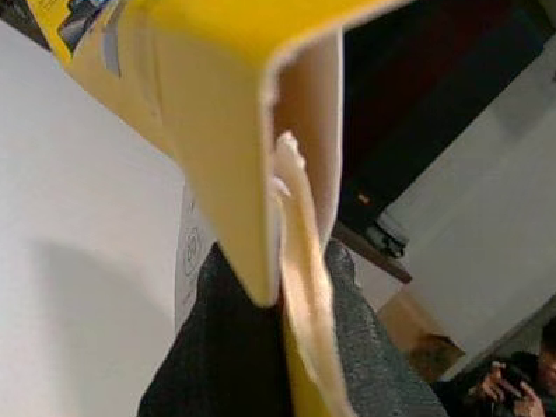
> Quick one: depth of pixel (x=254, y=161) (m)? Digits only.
0.070
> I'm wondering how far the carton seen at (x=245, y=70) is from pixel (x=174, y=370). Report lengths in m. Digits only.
0.037
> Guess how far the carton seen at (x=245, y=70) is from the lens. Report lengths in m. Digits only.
0.069
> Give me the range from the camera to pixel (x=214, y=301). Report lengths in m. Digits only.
0.070
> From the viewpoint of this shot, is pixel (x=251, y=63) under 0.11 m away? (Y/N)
Y
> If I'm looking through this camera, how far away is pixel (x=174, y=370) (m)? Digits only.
0.067
